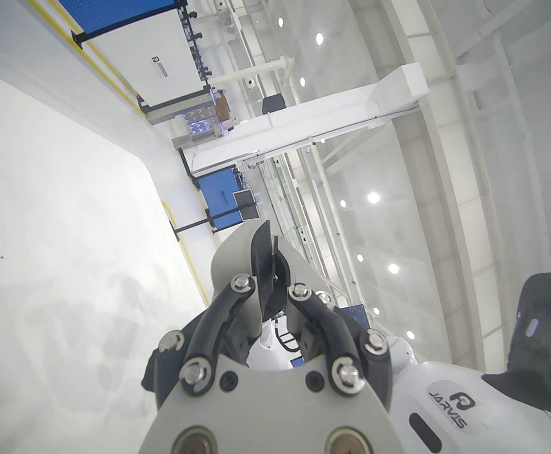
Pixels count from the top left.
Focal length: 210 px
distance camera the surface at [326, 131]
A rough figure will do.
=> 4.3m
distance camera the surface at [411, 293]
A rough figure will do.
=> 4.6m
distance camera the surface at [317, 242]
A rough figure will do.
=> 6.1m
distance camera the surface at [407, 139]
A rough figure will do.
=> 3.9m
